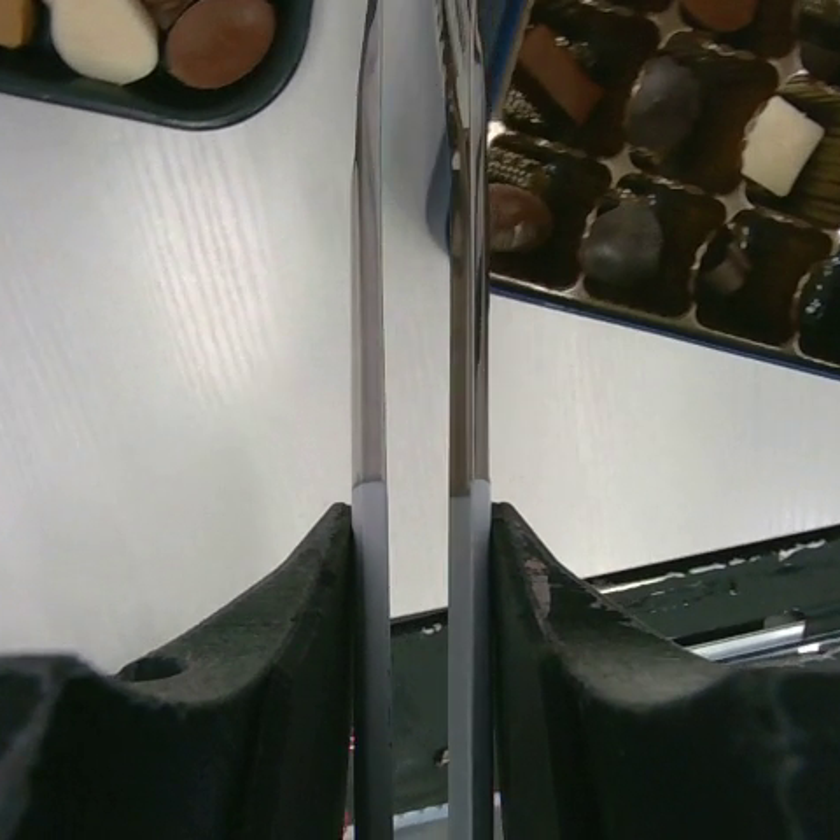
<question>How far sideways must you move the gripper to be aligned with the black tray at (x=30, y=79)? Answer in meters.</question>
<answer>left 0.122</answer>
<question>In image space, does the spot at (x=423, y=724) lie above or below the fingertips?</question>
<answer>Below.</answer>
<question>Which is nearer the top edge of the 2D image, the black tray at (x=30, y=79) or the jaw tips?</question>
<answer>The black tray at (x=30, y=79).</answer>
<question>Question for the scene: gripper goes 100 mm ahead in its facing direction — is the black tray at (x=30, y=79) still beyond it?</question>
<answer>Yes.</answer>
